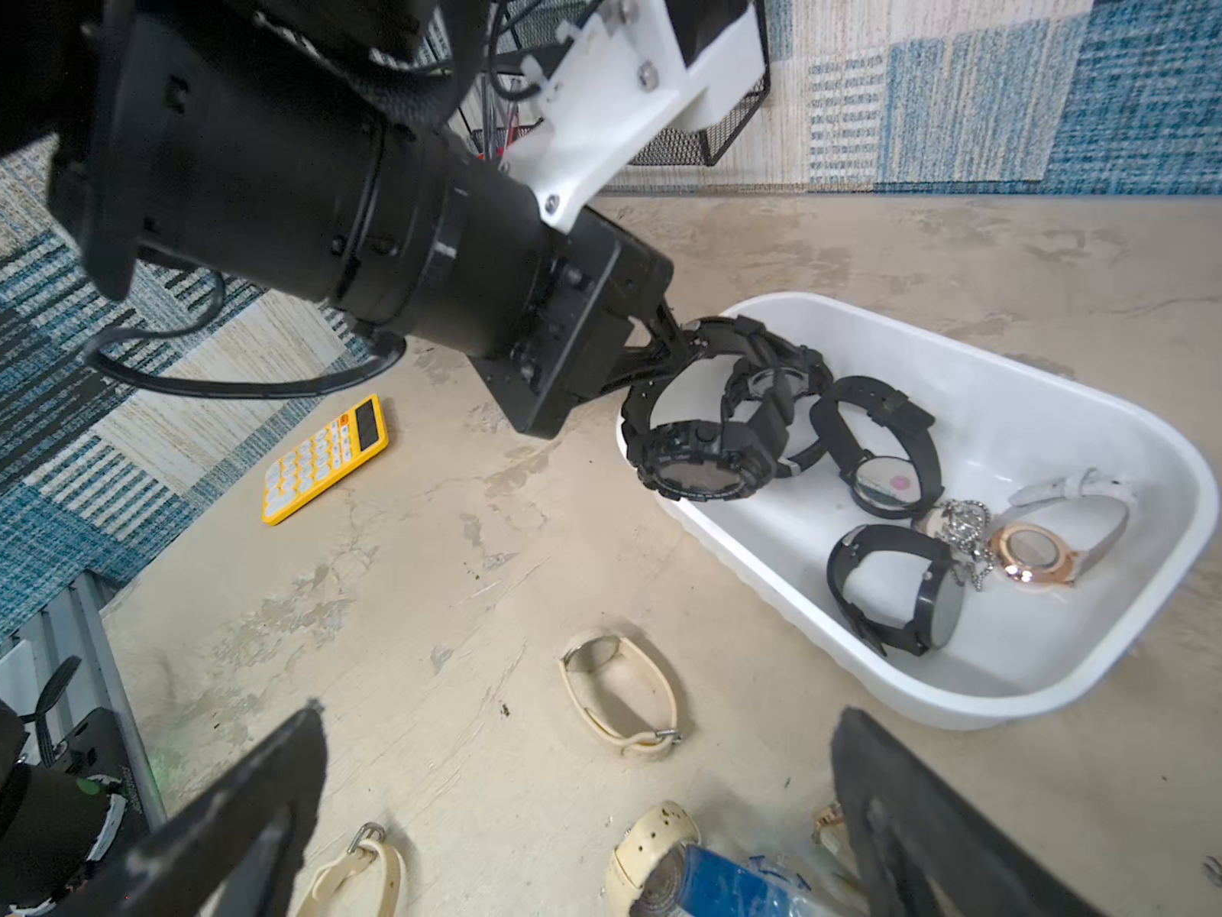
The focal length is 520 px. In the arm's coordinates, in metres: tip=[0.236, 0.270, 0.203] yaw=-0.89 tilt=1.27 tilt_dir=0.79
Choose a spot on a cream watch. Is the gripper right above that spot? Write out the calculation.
Cream watch: at (648, 857)
Going straight down, the gripper lands at: (702, 869)
Error right in the image ~ -0.024 m
Error up in the image ~ 0.007 m
Image right, in the arm's axes = (cos(yaw), sin(yaw)) = (cos(-0.89), sin(-0.89)) = (0.629, -0.777)
Image up, in the arm's axes = (-sin(yaw), cos(yaw)) = (0.777, 0.629)
Move = error right * image right + error up * image up = -0.024 * (0.629, -0.777) + 0.007 * (0.777, 0.629) = (-0.010, 0.023) m
Goal = tip + move = (0.236, 0.270) + (-0.010, 0.023) = (0.226, 0.293) m
Distance to move = sqrt((-0.010)**2 + 0.023**2) = 0.025 m
Lined up (within 0.02 m)? 0.025 >= 0.02, so no
